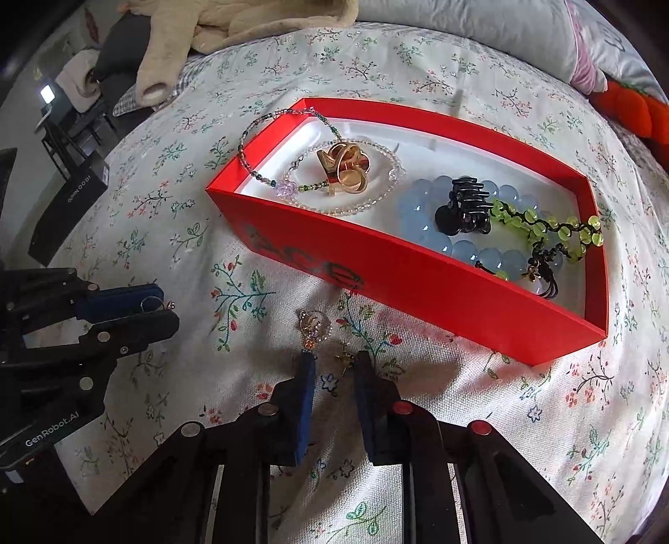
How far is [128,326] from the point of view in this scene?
0.311 feet

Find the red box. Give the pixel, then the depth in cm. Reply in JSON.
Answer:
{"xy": [418, 285], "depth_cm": 9.1}

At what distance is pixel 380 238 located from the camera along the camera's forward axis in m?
0.08

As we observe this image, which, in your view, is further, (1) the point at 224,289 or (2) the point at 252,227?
(1) the point at 224,289

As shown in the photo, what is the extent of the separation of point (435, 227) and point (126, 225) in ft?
0.82

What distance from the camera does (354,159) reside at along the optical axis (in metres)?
0.10

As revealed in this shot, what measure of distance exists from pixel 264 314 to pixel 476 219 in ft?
0.36

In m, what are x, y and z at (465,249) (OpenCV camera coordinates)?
(0.048, -0.017, 0.086)

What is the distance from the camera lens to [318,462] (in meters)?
0.09

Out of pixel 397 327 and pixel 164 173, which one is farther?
pixel 164 173

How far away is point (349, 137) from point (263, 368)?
0.14 meters

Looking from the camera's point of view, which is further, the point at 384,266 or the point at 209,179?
the point at 209,179

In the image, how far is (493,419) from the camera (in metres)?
0.10

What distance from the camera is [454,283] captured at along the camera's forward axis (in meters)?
0.08

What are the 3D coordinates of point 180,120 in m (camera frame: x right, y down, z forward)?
(-0.211, -0.238, 0.244)

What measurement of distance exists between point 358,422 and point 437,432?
44 mm

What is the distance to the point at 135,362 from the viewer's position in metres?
0.13

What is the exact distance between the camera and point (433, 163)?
0.11 metres
